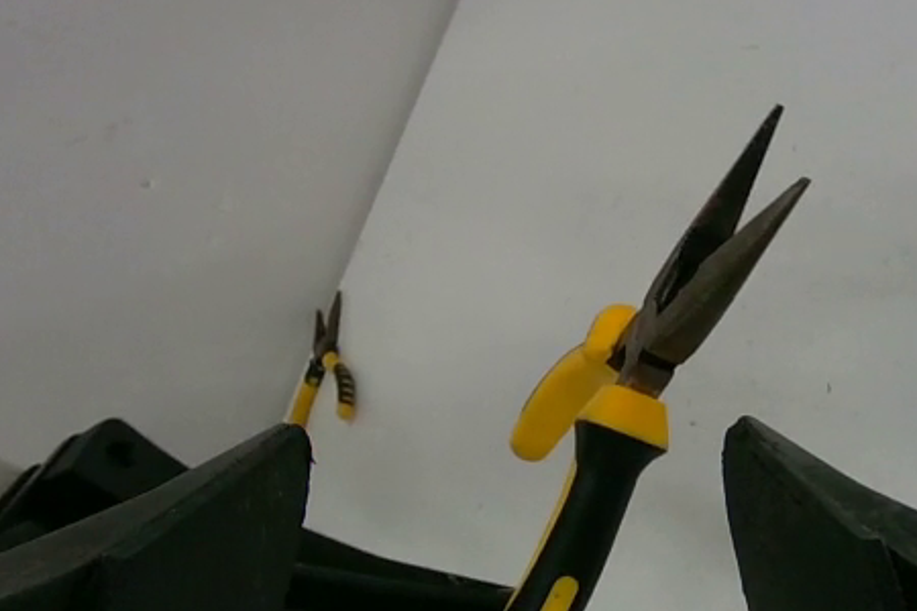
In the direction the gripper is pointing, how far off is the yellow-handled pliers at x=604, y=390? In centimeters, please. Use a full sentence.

Only counting the approach direction, the yellow-handled pliers at x=604, y=390 is forward of the fingertip plane by 3.0 centimeters.

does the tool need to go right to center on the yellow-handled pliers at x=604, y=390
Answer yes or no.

yes

